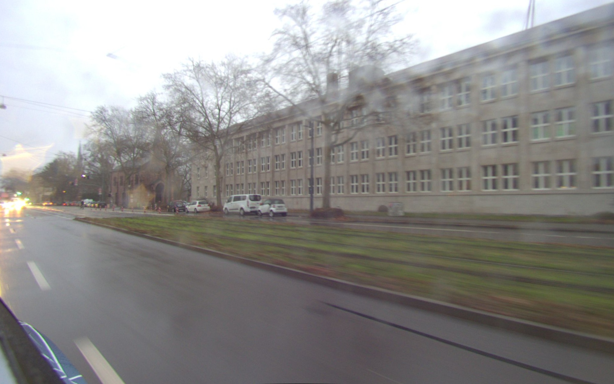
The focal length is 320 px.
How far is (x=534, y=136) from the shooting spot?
75.9ft

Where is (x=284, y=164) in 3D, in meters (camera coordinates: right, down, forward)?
(-2.42, -3.43, 43.27)

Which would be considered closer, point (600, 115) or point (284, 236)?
point (284, 236)

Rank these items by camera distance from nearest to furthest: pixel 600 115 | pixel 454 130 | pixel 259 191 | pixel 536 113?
pixel 600 115, pixel 536 113, pixel 454 130, pixel 259 191

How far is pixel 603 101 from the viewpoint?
20458 mm

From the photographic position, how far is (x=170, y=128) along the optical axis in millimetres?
31960

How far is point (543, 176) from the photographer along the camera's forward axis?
74.2 feet

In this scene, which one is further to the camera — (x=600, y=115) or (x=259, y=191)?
(x=259, y=191)

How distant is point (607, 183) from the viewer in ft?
66.4

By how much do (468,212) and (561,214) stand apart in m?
5.84

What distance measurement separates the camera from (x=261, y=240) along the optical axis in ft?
32.3

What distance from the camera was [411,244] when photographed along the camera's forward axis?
923cm

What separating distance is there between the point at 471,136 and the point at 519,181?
4.94 meters

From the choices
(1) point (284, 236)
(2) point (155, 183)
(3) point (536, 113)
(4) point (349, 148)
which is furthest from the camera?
(2) point (155, 183)

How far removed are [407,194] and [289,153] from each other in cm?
1783

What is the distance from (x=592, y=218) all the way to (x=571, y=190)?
209 cm

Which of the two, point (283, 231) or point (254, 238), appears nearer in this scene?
point (254, 238)

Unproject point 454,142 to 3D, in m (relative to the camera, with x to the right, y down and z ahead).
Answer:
(14.71, -4.56, 30.81)

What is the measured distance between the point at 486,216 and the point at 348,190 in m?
15.1

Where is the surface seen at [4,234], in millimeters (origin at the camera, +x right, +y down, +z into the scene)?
(-12947, 1835, 13901)

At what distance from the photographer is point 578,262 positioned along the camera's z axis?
6400 millimetres

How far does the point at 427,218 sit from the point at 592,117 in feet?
39.5

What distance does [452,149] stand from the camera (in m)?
27.3
